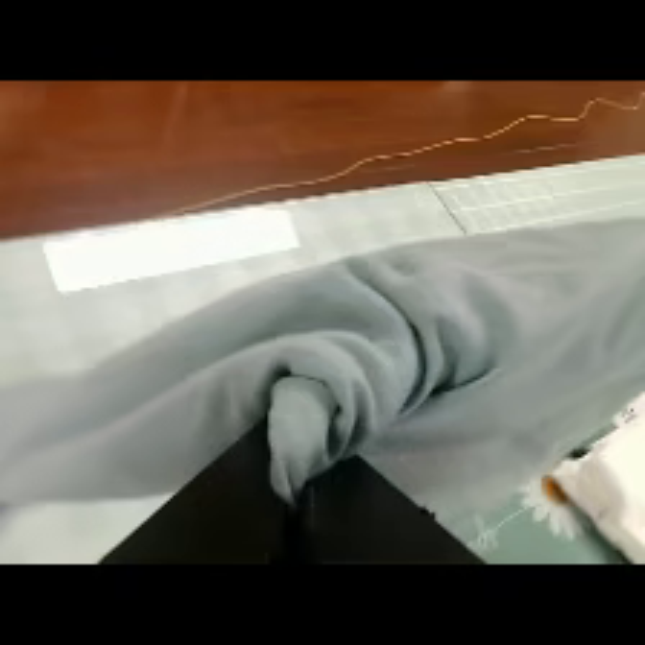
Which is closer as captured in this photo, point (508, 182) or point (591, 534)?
point (591, 534)

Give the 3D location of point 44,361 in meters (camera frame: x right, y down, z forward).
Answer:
(-0.249, 0.027, 0.673)

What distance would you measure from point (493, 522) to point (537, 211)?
58.6 centimetres

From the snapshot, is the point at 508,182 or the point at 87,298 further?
the point at 508,182

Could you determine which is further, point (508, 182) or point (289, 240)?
point (508, 182)

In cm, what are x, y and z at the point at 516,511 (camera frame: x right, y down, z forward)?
(23.8, 19.6, 76.3)

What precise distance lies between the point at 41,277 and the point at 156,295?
120mm

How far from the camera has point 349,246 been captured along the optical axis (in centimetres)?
91.5

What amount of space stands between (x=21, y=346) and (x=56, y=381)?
1.99 inches

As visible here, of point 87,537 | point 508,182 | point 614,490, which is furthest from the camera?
point 508,182

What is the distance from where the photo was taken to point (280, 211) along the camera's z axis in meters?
0.905

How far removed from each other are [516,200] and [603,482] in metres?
0.528

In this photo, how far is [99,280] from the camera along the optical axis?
743 mm

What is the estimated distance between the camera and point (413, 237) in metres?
0.975

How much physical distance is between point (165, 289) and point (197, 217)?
12.1 centimetres

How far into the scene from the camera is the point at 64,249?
2.454ft

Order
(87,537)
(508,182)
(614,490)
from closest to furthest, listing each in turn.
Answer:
1. (87,537)
2. (614,490)
3. (508,182)

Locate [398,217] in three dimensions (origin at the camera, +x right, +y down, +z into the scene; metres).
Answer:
(0.140, -0.167, 0.989)

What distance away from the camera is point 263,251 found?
85.2 cm

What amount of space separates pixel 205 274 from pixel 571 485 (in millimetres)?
486

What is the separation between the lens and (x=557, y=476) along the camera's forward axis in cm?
80.6

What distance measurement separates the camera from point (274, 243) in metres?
0.870

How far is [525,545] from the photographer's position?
0.745 metres
